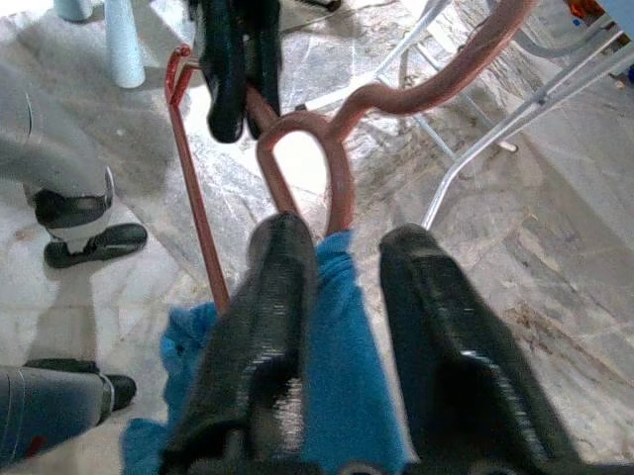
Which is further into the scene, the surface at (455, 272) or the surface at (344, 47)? surface at (344, 47)
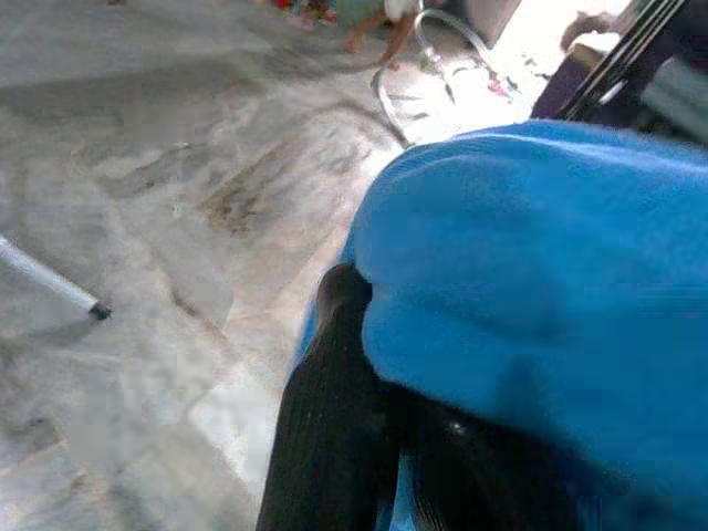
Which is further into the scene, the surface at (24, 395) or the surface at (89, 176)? surface at (89, 176)
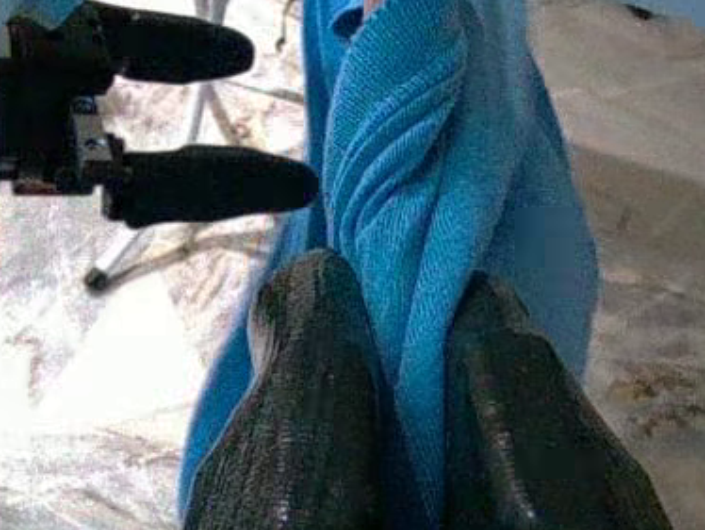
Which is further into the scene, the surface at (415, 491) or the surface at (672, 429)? surface at (672, 429)
